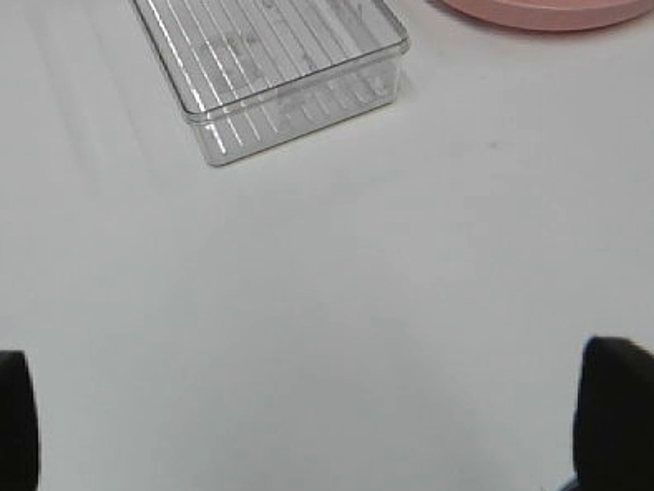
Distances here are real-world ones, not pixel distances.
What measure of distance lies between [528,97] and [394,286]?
154 mm

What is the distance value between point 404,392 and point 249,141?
16.8 centimetres

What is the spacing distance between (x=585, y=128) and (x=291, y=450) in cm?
24.6

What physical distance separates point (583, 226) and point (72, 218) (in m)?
0.274

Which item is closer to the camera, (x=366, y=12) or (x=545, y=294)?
(x=545, y=294)

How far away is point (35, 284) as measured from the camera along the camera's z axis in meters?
0.426

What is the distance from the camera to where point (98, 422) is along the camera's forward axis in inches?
15.01

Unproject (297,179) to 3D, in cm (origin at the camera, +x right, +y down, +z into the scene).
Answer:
(-1.6, -3.7, 45.7)

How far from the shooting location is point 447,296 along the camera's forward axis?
0.410 metres

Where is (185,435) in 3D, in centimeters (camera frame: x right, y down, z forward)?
(-6.4, 8.5, 37.6)

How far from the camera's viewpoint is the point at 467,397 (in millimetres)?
380

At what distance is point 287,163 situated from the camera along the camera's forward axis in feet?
1.524

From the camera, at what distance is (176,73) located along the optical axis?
511 mm

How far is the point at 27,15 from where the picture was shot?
1.808ft

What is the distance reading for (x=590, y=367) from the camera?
118 mm

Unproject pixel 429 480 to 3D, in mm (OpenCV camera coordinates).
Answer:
(43, 99, 359)

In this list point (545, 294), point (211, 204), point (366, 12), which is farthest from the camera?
point (366, 12)

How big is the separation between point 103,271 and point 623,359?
353 mm

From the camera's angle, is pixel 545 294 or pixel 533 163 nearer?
pixel 545 294

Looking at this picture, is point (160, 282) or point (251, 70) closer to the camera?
point (160, 282)

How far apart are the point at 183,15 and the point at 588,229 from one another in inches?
11.69

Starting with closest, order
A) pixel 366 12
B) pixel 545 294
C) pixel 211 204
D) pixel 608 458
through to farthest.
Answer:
1. pixel 608 458
2. pixel 545 294
3. pixel 211 204
4. pixel 366 12

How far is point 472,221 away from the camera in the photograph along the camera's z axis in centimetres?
43.5
